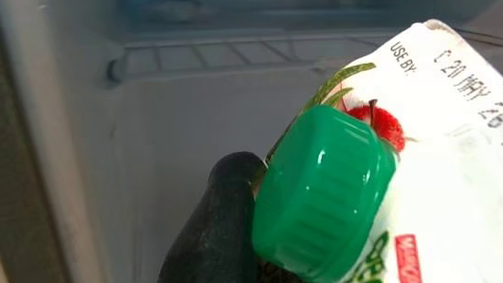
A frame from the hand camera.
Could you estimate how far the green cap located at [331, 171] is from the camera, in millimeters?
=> 60 millimeters
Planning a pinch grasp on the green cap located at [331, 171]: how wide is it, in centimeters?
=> 2.0 centimeters
